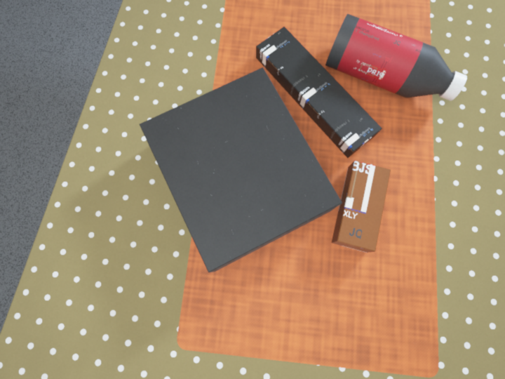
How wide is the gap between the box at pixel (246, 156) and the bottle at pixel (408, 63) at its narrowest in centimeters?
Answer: 7.9
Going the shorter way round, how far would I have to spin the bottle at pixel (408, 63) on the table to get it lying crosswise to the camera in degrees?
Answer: 25
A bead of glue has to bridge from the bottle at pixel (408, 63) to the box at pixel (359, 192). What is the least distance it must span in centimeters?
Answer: 9.4
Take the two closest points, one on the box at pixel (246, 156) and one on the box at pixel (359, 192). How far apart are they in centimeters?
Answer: 0.9
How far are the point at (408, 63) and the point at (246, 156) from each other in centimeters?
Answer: 20.4
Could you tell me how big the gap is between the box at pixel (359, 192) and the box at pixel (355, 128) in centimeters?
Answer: 1.1
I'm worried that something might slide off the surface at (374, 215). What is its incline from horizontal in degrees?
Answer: 0
